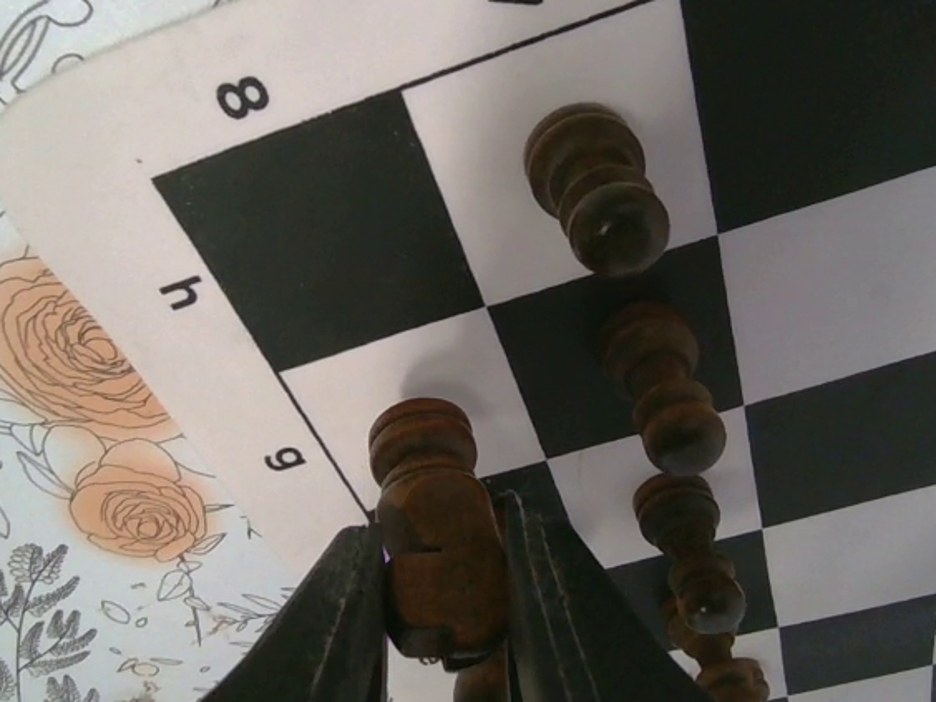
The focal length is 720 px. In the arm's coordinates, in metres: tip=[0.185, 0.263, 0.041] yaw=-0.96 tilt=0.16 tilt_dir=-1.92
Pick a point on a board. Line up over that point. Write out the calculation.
Board: pixel (862, 63)
Where the gripper would land: (457, 563)
Gap right in the picture ≈ 0.059 m
Gap up in the picture ≈ 0.054 m
Picture right, in the arm's axes = (cos(yaw), sin(yaw)) = (cos(-0.96), sin(-0.96)) = (0.574, -0.819)
Picture up, in the arm's axes = (-sin(yaw), cos(yaw)) = (0.819, 0.574)
Move = gap right × picture right + gap up × picture up = 0.059 × (0.574, -0.819) + 0.054 × (0.819, 0.574) = (0.078, -0.017) m
Goal = tip + move = (0.185, 0.263) + (0.078, -0.017) = (0.263, 0.246) m
Distance to move = √(0.078² + (-0.017)²) = 0.080 m
Lined up already (within 0.02 m)? 0.080 ≥ 0.02, so no
